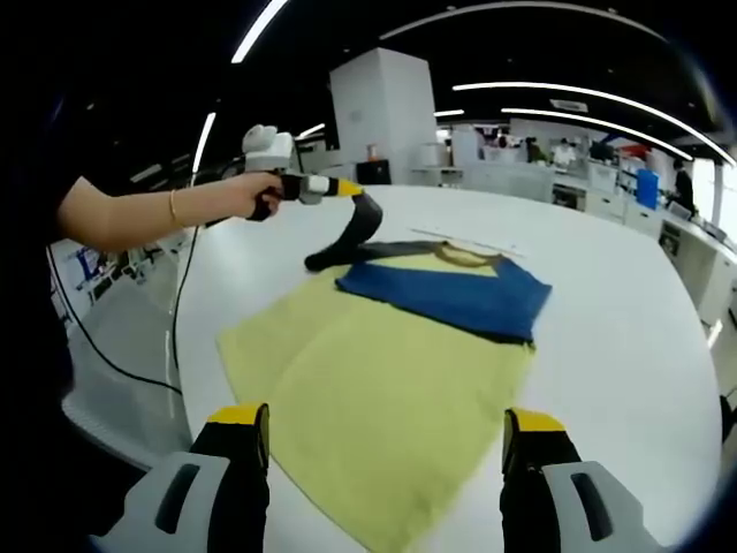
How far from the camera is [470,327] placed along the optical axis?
0.871ft

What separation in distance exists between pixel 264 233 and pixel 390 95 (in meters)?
2.705

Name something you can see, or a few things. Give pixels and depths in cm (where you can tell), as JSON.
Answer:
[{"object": "yellow garment", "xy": [380, 392], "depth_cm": 21.4}, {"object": "blue panel", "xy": [455, 294], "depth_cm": 32.6}, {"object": "dark grey sleeve", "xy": [351, 230]}, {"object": "black cable", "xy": [112, 364]}, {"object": "white table", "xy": [622, 346]}]

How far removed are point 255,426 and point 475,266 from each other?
385 mm

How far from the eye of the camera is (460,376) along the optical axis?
0.709 feet

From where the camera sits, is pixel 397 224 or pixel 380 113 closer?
pixel 397 224

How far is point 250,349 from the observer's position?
28.3cm

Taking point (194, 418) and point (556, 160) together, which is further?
point (556, 160)

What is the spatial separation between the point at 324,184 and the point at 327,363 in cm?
23.4

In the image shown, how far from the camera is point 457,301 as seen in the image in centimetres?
31.1

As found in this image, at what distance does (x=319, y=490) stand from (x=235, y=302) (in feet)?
1.199

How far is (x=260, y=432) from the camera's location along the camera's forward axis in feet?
0.260

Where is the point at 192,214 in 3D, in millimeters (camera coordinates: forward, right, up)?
(218, -225, 96)

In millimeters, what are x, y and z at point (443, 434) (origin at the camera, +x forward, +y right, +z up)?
(168, 50, -112)

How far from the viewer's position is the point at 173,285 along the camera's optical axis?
55.3 centimetres

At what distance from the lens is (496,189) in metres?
0.971

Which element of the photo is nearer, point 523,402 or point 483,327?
point 523,402

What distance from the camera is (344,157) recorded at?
122.31 inches
